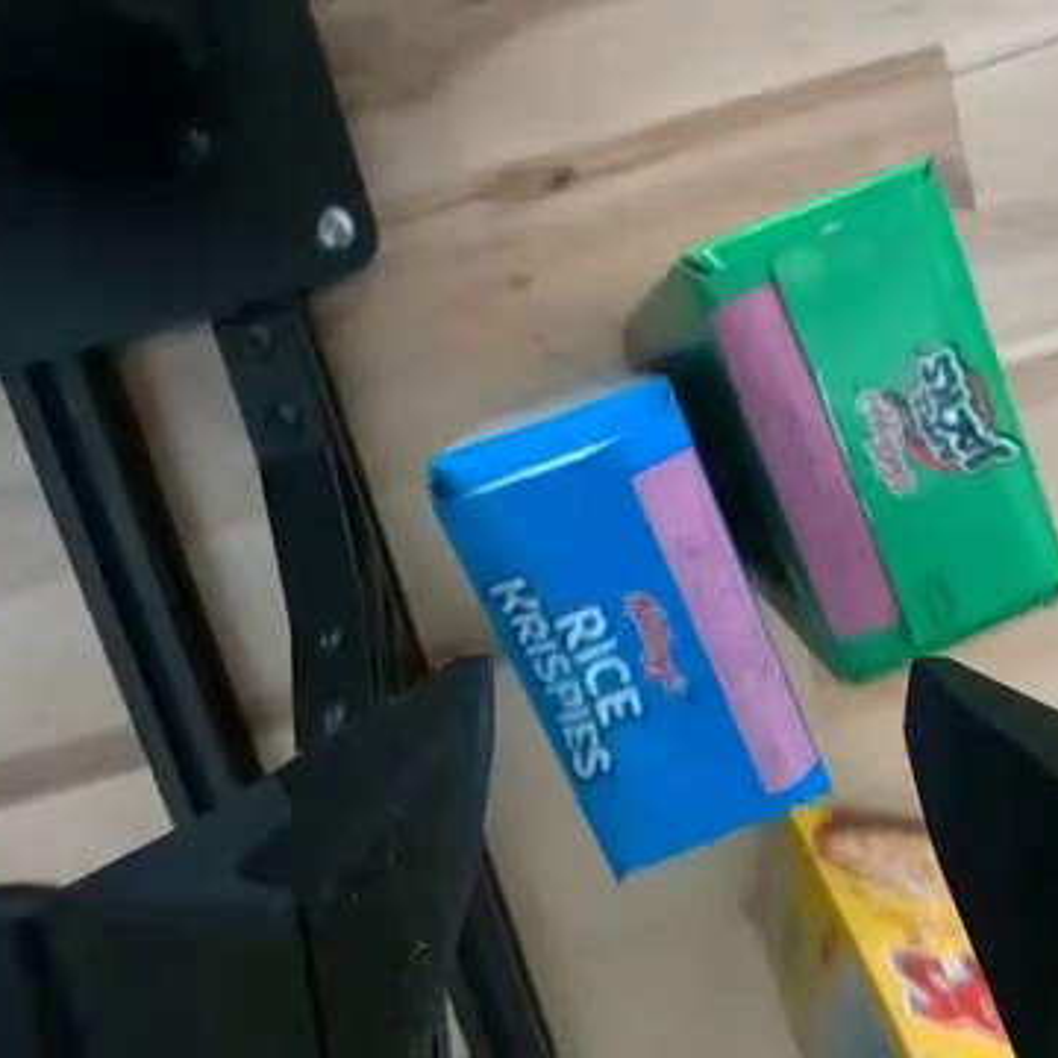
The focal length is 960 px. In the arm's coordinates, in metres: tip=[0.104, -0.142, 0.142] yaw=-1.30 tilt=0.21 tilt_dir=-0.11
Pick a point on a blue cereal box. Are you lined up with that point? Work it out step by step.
Blue cereal box: pixel (621, 618)
Spot straight below the gripper: (685, 646)
Error right in the image ≈ -0.009 m
Error up in the image ≈ 0.005 m
Image right, in the arm's axes = (cos(yaw), sin(yaw)) = (cos(-1.30), sin(-1.30)) = (0.267, -0.964)
Image up, in the arm's axes = (-sin(yaw), cos(yaw)) = (0.964, 0.267)
Move = error right · image right + error up · image up = -0.009 · (0.267, -0.964) + 0.005 · (0.964, 0.267) = (0.002, 0.010) m
Goal = tip + move = (0.104, -0.142) + (0.002, 0.010) = (0.106, -0.132) m
Distance to move = √(0.002² + 0.010²) = 0.010 m
Lined up (within 0.02 m)? 0.010 < 0.02, so yes
